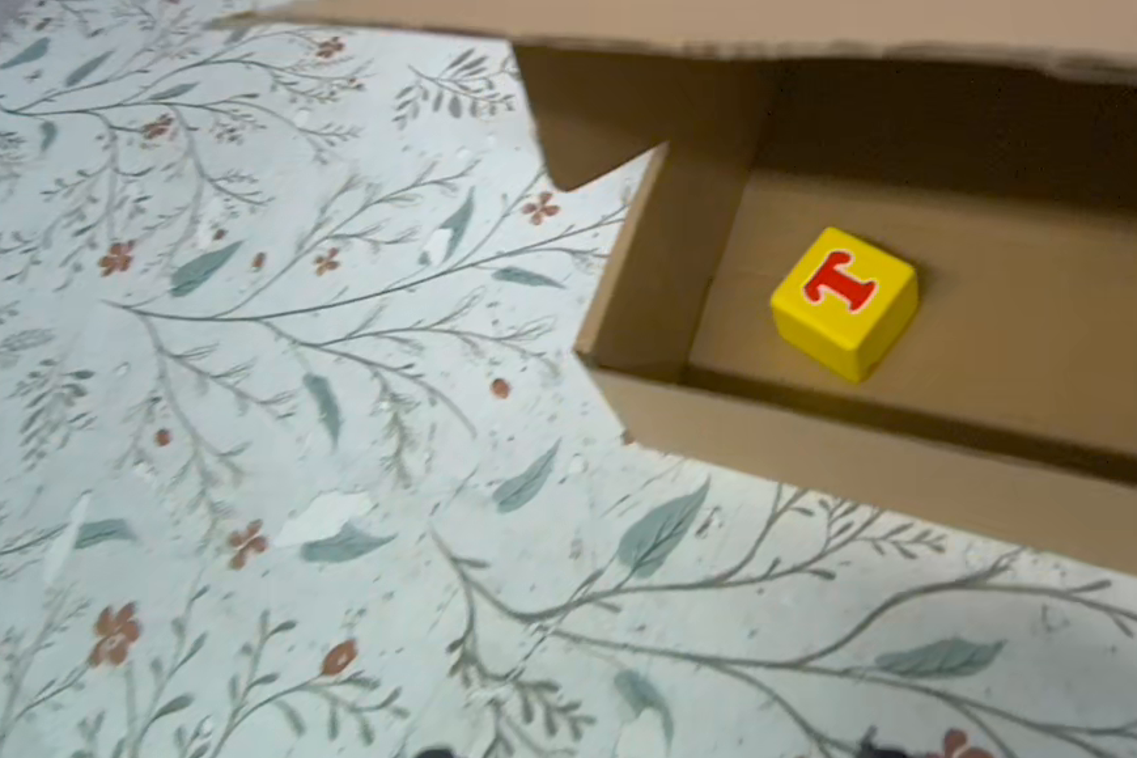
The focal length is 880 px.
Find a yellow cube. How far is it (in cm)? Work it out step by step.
Pixel: (843, 305)
Opposite edges: (793, 267), (900, 336)
Size in the image = √((900 − 793)² + (336 − 267)²) = 127 px
Actual size ≈ 3.4 cm
Depth = focal length × actual size ÷ size in the image = 880 × 3.4 ÷ 127 = 23.6 cm
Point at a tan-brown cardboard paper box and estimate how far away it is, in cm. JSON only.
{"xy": [1069, 217], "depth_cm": 25.8}
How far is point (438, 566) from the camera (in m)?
0.255
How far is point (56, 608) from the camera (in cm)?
28.5
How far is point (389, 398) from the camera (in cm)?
29.4
